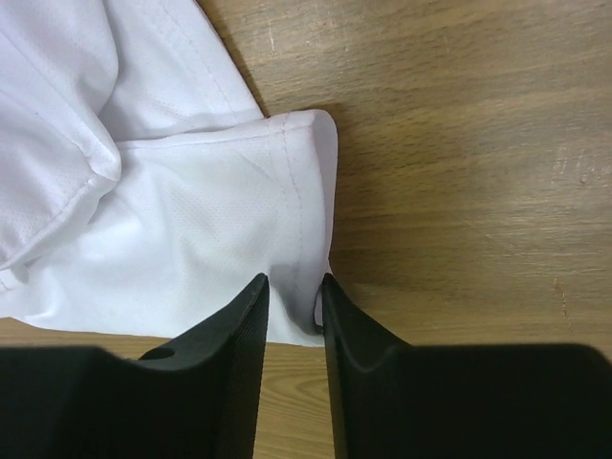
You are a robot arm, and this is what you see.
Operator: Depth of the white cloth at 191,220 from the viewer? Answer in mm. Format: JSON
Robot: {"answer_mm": 150}
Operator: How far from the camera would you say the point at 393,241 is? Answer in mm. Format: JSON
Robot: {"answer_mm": 140}
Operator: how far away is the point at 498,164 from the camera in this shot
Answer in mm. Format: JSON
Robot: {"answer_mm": 116}
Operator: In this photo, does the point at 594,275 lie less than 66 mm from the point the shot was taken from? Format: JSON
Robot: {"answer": false}
